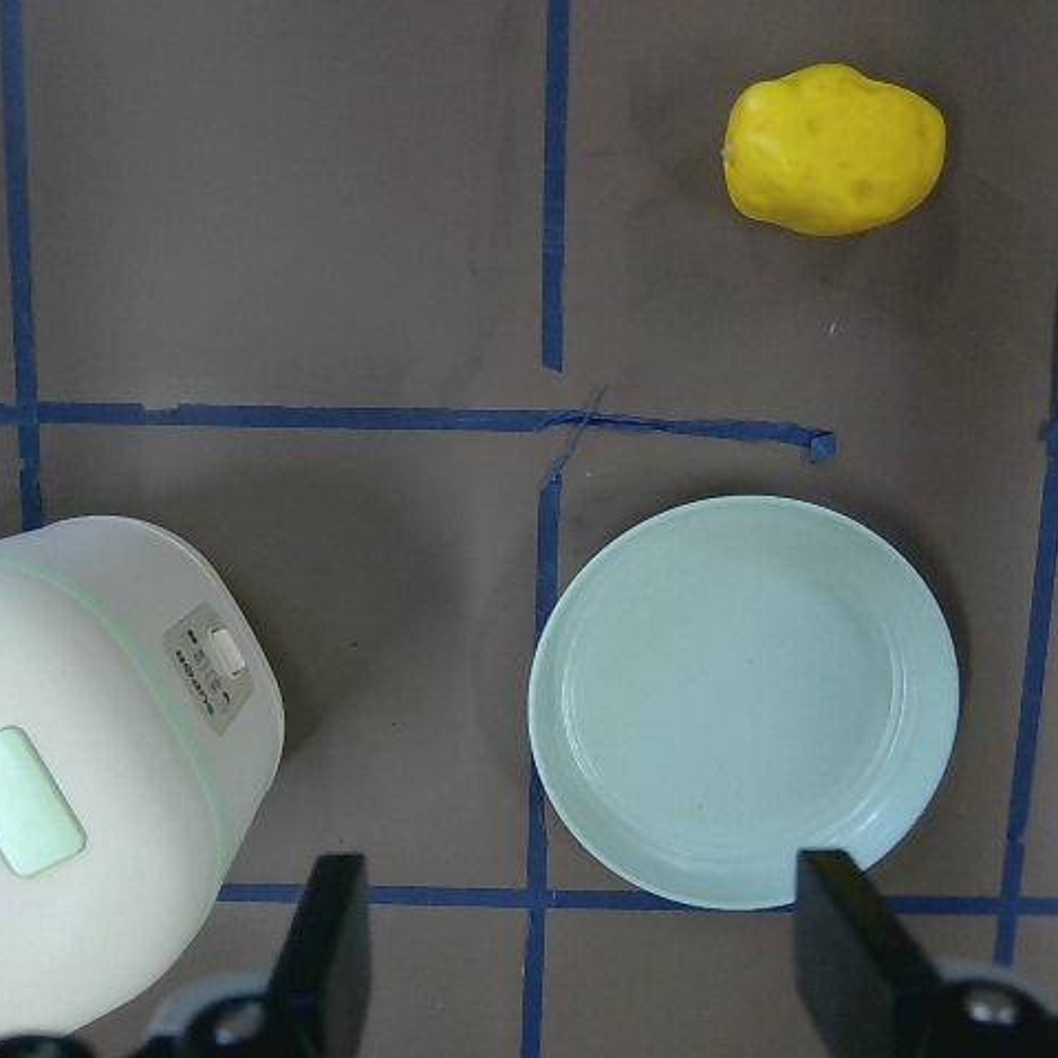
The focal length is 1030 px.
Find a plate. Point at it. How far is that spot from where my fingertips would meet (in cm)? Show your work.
Where the fingertips would meet: pixel (578, 898), depth: about 16.0 cm
Plate: pixel (746, 684), depth: about 49.1 cm
Ahead = object depth - fingertip depth = 49.1 - 16.0 = 33.1 cm
Right of the fingertips: about 10.5 cm
Down from the fingertips: about 1.7 cm
Distance = sqrt(ahead^2 + right^2 + down^2) = sqrt(33.1^2 + 10.5^2 + 1.7^2) = 34.8 cm
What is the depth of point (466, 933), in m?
0.520
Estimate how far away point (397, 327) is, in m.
0.474
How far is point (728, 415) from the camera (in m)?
0.480
